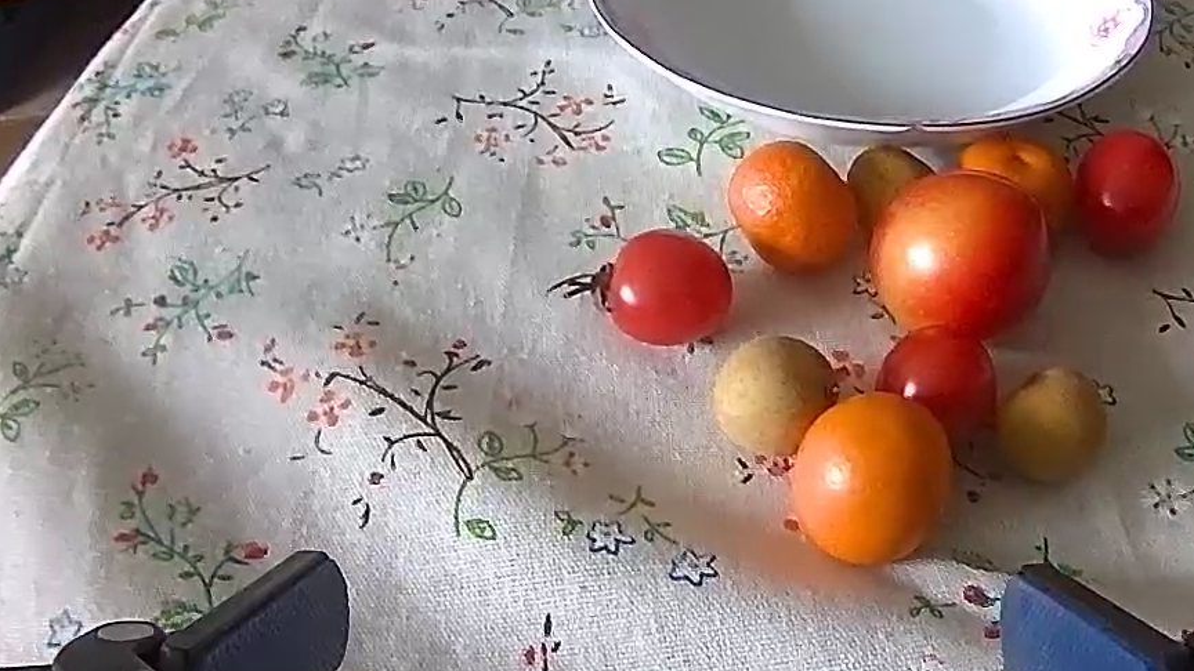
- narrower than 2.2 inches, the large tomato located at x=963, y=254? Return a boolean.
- true
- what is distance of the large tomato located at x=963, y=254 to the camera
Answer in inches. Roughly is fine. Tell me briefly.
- I'd estimate 9 inches.
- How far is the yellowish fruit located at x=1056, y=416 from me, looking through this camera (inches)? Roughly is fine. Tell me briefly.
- Roughly 8 inches from the viewpoint.
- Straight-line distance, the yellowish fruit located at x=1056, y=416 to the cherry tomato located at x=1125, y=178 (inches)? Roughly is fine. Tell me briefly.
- It's about 3 inches.
